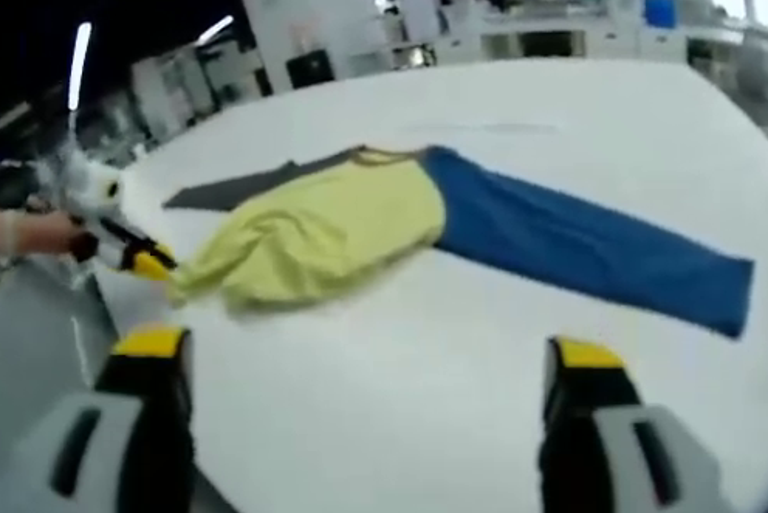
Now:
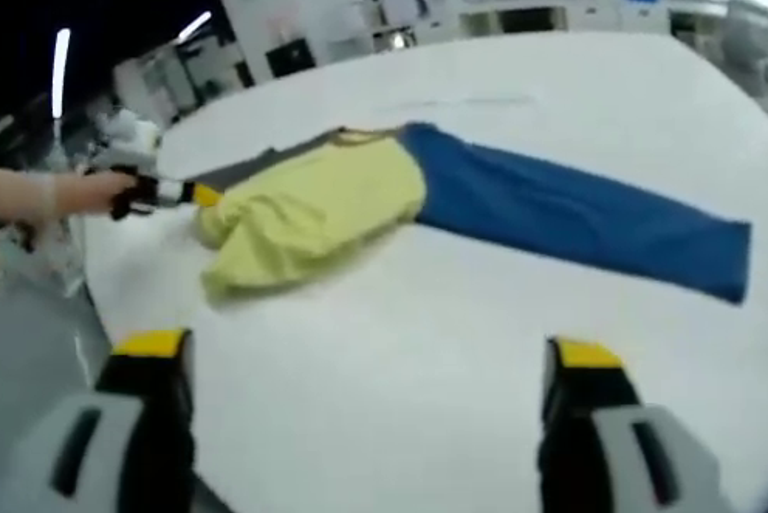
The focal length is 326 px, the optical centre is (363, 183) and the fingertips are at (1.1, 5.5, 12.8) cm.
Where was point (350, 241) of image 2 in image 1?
[371, 263]
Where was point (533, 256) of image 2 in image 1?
[545, 286]
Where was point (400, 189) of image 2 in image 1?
[420, 214]
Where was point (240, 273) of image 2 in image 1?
[261, 288]
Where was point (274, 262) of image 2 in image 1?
[295, 279]
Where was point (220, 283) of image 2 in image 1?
[239, 296]
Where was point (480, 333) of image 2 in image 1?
[491, 357]
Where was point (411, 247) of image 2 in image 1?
[429, 271]
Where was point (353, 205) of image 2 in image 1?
[374, 226]
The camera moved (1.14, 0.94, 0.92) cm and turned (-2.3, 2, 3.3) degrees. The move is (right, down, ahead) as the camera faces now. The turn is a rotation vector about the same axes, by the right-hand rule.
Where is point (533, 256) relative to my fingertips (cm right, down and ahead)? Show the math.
Same point in image 1: (545, 286)
Lens distortion: too large to triangulate
Depth by eye ≈ 21.7 cm
Right of the camera ≈ 12.8 cm
Down from the camera ≈ 5.5 cm
From the fingertips = (right, down, depth) - fingertips = (12.8, 5.5, 21.7) - (1.1, 5.5, 12.8) = (11.7, 0.0, 8.9) cm
Would closing now pinch that exact spot? no
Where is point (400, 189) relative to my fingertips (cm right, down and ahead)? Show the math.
Same point in image 1: (420, 214)
Lens distortion: small
With the camera's turn undone = (420, 214) rotated by (2.3, -2, -3.3) degrees = (409, 198)
Disparity in x = 409 - 400 = 9 px, too small to triangulate
Depth by eye ≈ 33.6 cm
Right of the camera = (x - centre x) * depth / focal length = (400 - 363) * 33.6 / 326 = 3.8 cm
Down from the camera = (y - centre y) * depth / focal length = (189 - 183) * 33.6 / 326 = 0.6 cm
From the fingertips = (right, down, depth) - fingertips = (3.8, 0.6, 33.6) - (1.1, 5.5, 12.8) = (2.7, -4.9, 20.8) cm
Would closing now pinch that exact spot? no
